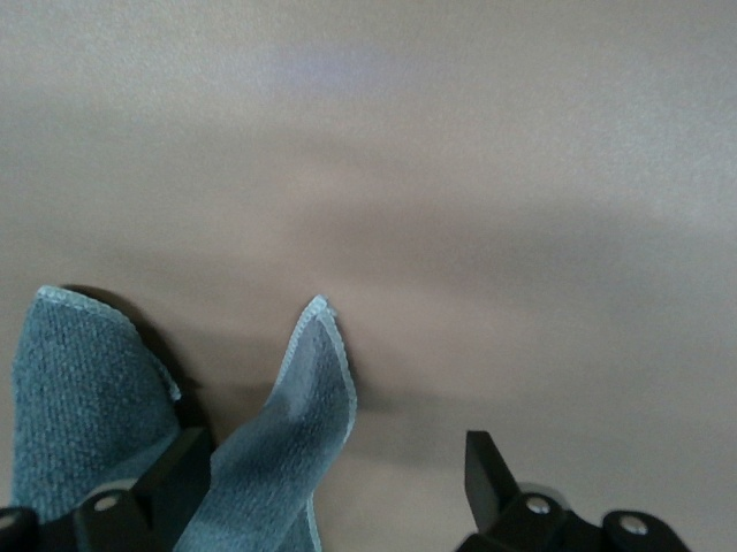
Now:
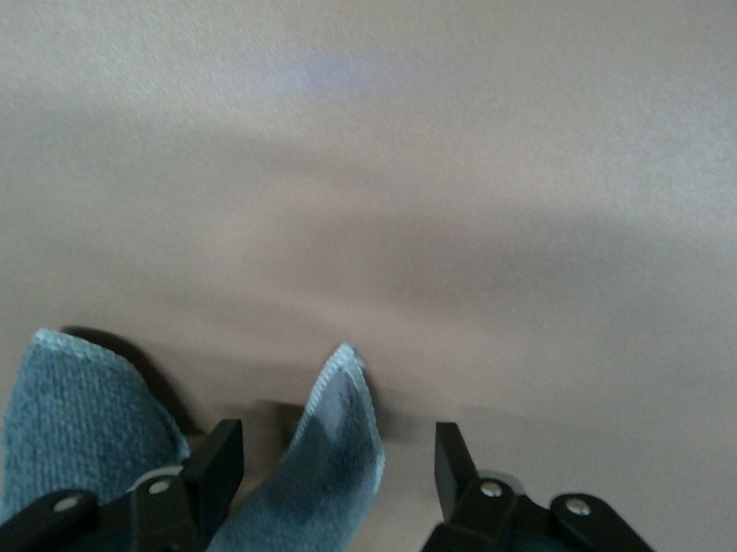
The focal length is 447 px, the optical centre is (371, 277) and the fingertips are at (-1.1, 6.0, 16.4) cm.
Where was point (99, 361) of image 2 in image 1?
[96, 313]
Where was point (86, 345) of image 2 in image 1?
[84, 299]
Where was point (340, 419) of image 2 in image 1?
[314, 360]
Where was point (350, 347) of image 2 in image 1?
[323, 299]
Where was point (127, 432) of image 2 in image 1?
[123, 374]
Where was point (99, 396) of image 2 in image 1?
[97, 342]
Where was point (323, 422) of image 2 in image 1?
[298, 364]
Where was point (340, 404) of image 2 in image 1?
[314, 348]
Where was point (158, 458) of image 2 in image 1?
[152, 398]
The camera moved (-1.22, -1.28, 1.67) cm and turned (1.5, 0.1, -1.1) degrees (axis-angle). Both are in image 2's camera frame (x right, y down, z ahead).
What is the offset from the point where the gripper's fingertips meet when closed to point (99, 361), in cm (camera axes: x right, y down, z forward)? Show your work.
Same point in image 1: (96, 313)
Lens distortion: small
With the camera's turn undone = (96, 313) rotated by (-1.5, -0.1, 1.1) degrees = (94, 320)
Parallax in y = 320 - 361 = -41 px
Pixels from centre = 320 - 277 = 43 px
Depth = (focal length * move down - pixels from centre * move ahead) / parallax = (447 * (-1.28) - 43 * 1.67) / (-41) = (-572.16 - 71.81) / (-41) = -643.97 / (-41) = 15.7 cm
Right of the camera ~ -9.7 cm
Down from the camera ~ 3.0 cm
Offset = (right, down, depth) - fingertips = (-9.7, 3.0, 15.7) - (-1.1, 6.0, 16.4) = (-8.6, -3.0, -0.7) cm
Between the fingers? no
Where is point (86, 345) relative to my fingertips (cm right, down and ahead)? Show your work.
Same point in image 1: (84, 299)
Lens distortion: small
With the camera's turn undone = (84, 299) rotated by (-1.5, -0.1, 1.1) degrees = (82, 305)
Parallax in y = 305 - 345 = -40 px
Pixels from centre = 305 - 277 = 28 px
Depth = (focal length * move down - pixels from centre * move ahead) / parallax = (447 * (-1.28) - 28 * 1.67) / (-40) = (-572.16 - 46.76) / (-40) = -618.92 / (-40) = 15.5 cm
Right of the camera = (x - centre x) * depth / focal length = (86 - 371) * 15.5 / 447 = -9.9 cm
Down from the camera = (y - centre y) * depth / focal length = (345 - 277) * 15.5 / 447 = 2.4 cm
Offset = (right, down, depth) - fingertips = (-9.9, 2.4, 15.5) - (-1.1, 6.0, 16.4) = (-8.8, -3.6, -0.9) cm
Between the fingers? no
